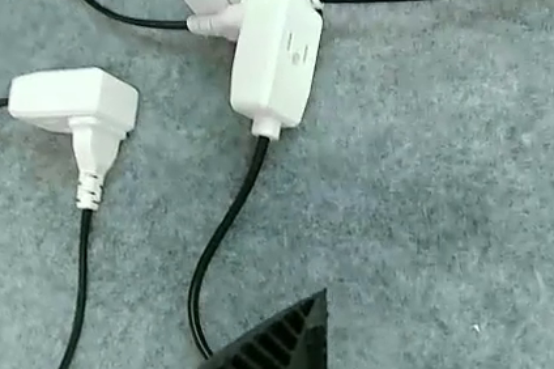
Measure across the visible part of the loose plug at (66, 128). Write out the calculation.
Physical size ≈ 4.9 cm
Opposite edges: (8, 102), (118, 151)
Size in the image = √((118 - 8)² + (151 - 102)²) = 120 px
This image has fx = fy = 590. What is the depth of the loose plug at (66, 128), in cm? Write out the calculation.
Distance = focal length × physical size / size in the image = 590 × 4.9 / 120 = 24.1 cm
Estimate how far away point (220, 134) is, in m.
0.25
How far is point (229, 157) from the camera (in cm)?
24.7
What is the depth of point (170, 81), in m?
0.27
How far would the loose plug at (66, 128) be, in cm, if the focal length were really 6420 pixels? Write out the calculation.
Distance = focal length × physical size / size in the image = 6420 × 4.9 / 120 = 262.2 cm
